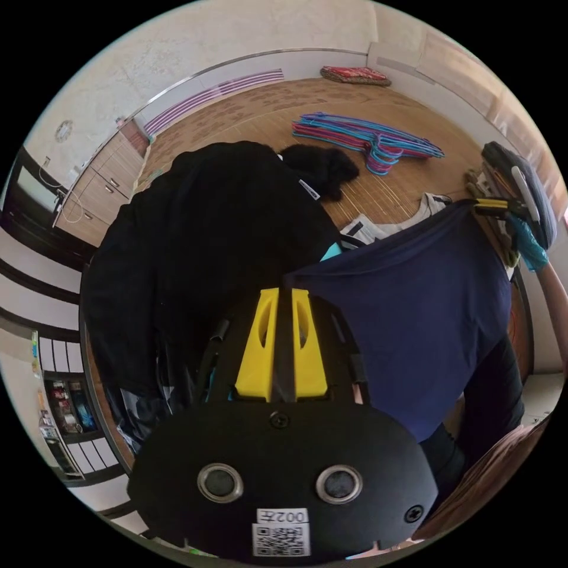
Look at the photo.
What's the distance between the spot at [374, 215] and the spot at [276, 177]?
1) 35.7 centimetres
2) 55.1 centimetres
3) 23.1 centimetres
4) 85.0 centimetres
3)
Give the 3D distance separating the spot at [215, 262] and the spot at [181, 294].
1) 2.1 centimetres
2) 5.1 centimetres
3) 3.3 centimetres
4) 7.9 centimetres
4)
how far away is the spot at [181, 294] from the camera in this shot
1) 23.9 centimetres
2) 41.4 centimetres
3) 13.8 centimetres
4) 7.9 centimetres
1)
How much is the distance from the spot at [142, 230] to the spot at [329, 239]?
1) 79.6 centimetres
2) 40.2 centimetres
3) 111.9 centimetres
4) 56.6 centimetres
2)
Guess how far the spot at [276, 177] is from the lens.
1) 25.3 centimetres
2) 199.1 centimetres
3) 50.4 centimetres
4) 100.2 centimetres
1)
